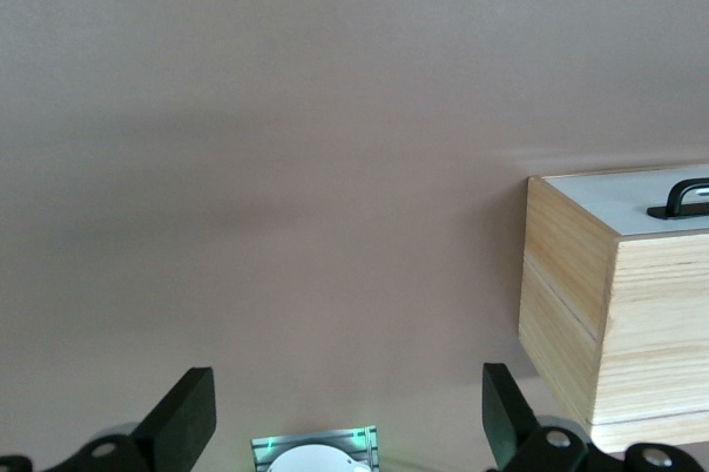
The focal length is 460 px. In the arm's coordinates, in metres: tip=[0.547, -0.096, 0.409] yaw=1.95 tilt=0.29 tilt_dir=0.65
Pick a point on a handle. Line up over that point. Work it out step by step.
Handle: at (674, 209)
Spot straight below the gripper: (341, 130)
Error right in the picture ≈ 0.321 m
Error up in the picture ≈ -0.055 m
Picture right, in the arm's axes = (cos(yaw), sin(yaw)) = (cos(1.95), sin(1.95)) = (-0.370, 0.929)
Picture up, in the arm's axes = (-sin(yaw), cos(yaw)) = (-0.929, -0.370)
Move = error right × picture right + error up × picture up = 0.321 × (-0.370, 0.929) + (-0.055) × (-0.929, -0.370) = (-0.068, 0.319) m
Goal = tip + move = (0.547, -0.096) + (-0.068, 0.319) = (0.479, 0.223) m
Length of the move = √((-0.068)² + 0.319²) = 0.326 m
Lined up to begin with (within 0.02 m)? 0.326 ≥ 0.02, so no
